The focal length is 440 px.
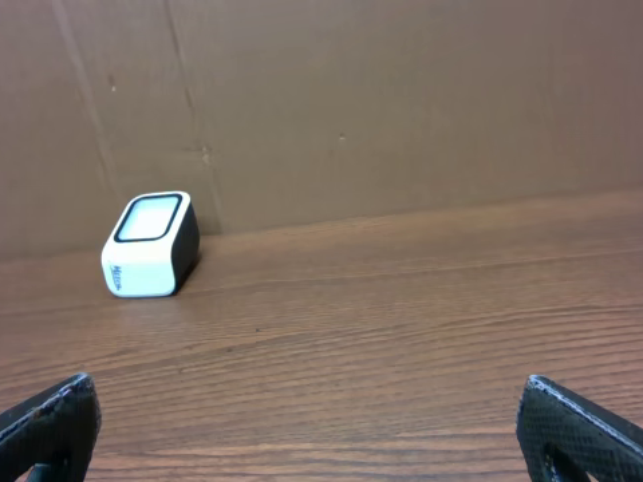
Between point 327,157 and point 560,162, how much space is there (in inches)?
12.43

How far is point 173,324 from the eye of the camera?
0.448m

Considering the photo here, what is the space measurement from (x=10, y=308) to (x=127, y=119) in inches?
11.26

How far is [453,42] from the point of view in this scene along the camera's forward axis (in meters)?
0.535

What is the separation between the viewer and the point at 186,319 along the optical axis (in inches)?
17.92

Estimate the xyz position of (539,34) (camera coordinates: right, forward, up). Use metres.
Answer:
(0.263, 0.530, 0.251)

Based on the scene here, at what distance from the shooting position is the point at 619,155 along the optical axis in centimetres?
59.2

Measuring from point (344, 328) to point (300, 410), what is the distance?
0.101 m

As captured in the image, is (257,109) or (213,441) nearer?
(213,441)

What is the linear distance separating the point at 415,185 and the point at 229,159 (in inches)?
10.37

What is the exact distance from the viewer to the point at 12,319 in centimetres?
50.0

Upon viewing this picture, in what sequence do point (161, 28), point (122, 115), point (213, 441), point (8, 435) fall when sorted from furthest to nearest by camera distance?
point (122, 115) > point (161, 28) > point (213, 441) > point (8, 435)

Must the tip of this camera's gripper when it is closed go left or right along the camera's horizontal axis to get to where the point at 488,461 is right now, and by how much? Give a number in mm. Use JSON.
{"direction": "right", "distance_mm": 107}

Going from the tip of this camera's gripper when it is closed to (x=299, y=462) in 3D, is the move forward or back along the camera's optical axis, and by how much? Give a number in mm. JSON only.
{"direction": "forward", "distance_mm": 191}

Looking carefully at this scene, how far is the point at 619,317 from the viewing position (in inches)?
14.65

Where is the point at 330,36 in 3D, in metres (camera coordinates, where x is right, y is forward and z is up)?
(0.010, 0.535, 0.253)

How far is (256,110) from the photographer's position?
575mm

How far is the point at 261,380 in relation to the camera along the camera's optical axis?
1.176 feet

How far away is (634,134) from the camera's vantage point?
579 millimetres

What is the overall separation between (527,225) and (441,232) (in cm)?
10.2

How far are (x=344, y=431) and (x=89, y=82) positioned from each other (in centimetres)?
54.1

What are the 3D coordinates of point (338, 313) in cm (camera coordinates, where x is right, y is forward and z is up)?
(1.6, 42.8, -7.2)

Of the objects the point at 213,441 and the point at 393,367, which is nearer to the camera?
the point at 213,441

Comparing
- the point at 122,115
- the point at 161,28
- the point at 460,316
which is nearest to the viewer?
the point at 460,316

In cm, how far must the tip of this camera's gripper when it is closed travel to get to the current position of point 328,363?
28.1

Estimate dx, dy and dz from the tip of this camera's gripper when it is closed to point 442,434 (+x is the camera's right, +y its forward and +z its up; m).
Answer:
(0.085, 0.198, -0.095)
